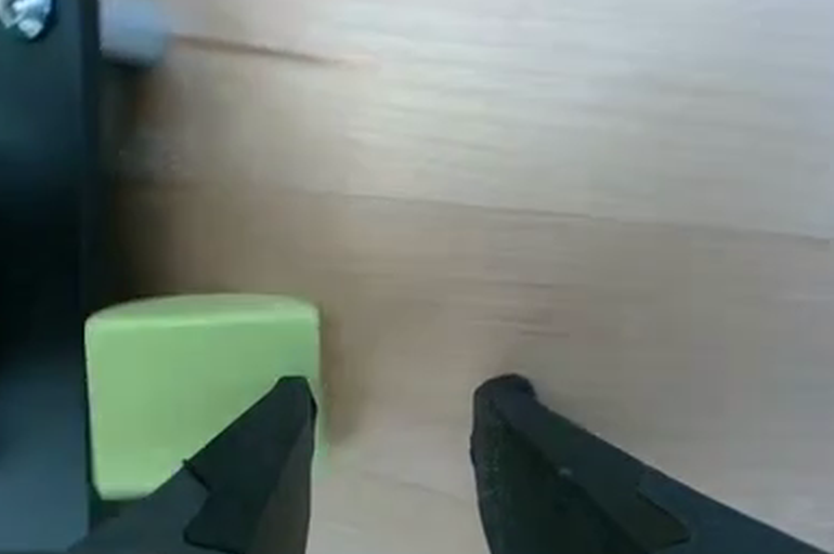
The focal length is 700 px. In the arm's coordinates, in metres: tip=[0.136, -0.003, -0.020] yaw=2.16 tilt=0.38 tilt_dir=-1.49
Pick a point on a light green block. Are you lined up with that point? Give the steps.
Light green block: pixel (196, 397)
Going straight down, the gripper lands at: (379, 412)
Offset right in the picture ≈ -0.024 m
Offset up in the picture ≈ 0.005 m
Picture right, in the arm's axes = (cos(yaw), sin(yaw)) = (cos(2.16), sin(2.16)) = (-0.556, 0.831)
Picture up, in the arm's axes = (-sin(yaw), cos(yaw)) = (-0.831, -0.556)
Move = offset right × picture right + offset up × picture up = -0.024 × (-0.556, 0.831) + 0.005 × (-0.831, -0.556) = (0.009, -0.023) m
Goal = tip + move = (0.136, -0.003) + (0.009, -0.023) = (0.145, -0.026) m
Length of the move = √(0.009² + (-0.023)²) = 0.025 m
Lined up (within 0.02 m)? 0.025 ≥ 0.02, so no
